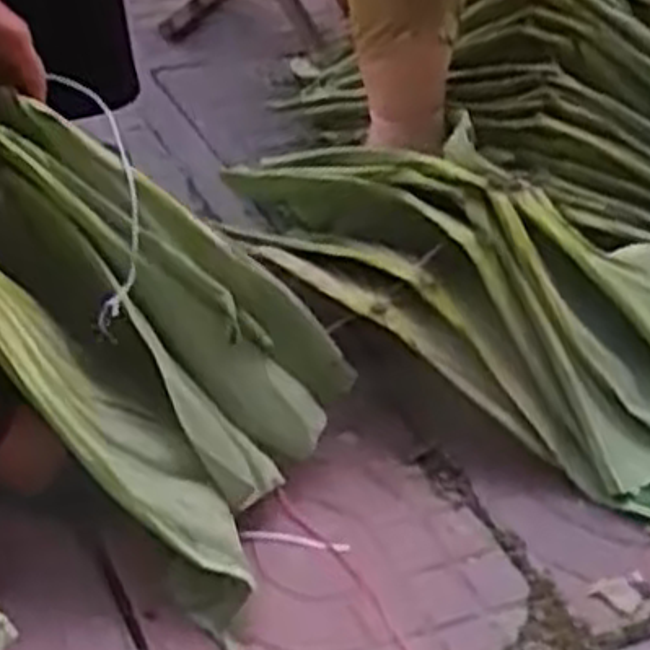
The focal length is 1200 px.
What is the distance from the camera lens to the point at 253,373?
92.1 centimetres

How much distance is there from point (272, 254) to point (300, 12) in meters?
0.674

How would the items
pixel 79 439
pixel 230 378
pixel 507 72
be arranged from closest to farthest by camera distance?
pixel 79 439, pixel 230 378, pixel 507 72

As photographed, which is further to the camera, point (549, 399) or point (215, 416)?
point (549, 399)

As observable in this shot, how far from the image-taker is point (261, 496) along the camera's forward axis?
90.6cm

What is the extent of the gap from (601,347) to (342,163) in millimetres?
294

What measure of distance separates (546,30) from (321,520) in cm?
60.5

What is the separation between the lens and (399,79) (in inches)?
47.80

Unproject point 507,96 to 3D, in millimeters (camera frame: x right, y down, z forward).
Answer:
(186, -234, 1237)

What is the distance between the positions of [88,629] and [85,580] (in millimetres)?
40

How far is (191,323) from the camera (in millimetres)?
908

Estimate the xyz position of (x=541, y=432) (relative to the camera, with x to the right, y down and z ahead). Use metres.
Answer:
(0.178, 0.088, 1.006)

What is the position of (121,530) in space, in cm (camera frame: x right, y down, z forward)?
(-15.1, 15.2, 88.7)

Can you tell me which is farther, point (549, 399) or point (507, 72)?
point (507, 72)

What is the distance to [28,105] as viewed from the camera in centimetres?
91.2

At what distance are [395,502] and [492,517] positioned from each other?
0.255ft

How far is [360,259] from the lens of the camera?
3.332ft

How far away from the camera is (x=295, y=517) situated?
0.941 metres

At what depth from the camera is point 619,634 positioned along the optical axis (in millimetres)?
907

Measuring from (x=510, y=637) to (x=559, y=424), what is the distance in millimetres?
193

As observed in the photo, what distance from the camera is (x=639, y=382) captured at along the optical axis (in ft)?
3.410

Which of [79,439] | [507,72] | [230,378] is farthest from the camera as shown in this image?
[507,72]
